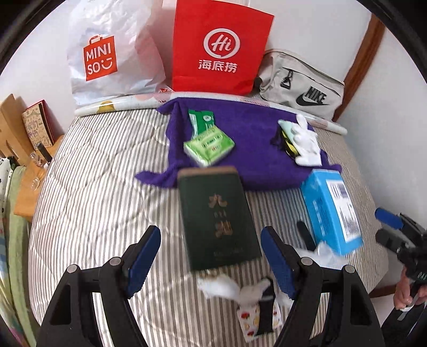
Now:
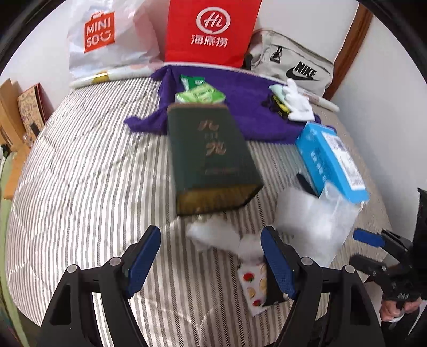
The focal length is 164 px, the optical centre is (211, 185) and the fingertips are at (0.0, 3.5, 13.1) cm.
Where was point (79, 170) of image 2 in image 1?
[96, 221]
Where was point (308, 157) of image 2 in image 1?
[310, 203]
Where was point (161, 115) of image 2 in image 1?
[171, 175]
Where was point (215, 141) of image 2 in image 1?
[223, 221]
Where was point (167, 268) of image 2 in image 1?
[182, 308]
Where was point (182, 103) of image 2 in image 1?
[191, 159]
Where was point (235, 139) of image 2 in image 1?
[242, 215]
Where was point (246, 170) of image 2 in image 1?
[250, 249]
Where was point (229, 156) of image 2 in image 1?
[236, 235]
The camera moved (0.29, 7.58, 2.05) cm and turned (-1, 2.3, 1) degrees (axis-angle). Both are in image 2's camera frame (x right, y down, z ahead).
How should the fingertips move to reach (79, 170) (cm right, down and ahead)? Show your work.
Same point in image 1: (96, 221)
Lens distortion: too large to triangulate
Depth ≈ 17.5 cm
Right of the camera ≈ -18.6 cm
Down from the camera ≈ -2.1 cm
From the fingertips = (right, down, depth) − fingertips = (-18.6, -2.1, 17.5) − (0.0, 3.5, 13.1) = (-18.6, -5.6, 4.4) cm
Between the fingers? no
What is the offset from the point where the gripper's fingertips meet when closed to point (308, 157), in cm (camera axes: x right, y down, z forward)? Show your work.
Same point in image 1: (310, 203)
Lens distortion: too large to triangulate
Depth ≈ 24.5 cm
Right of the camera ≈ 16.9 cm
Down from the camera ≈ -4.9 cm
From the fingertips = (right, down, depth) − fingertips = (16.9, -4.9, 24.5) − (0.0, 3.5, 13.1) = (16.9, -8.4, 11.4) cm
Between the fingers? no
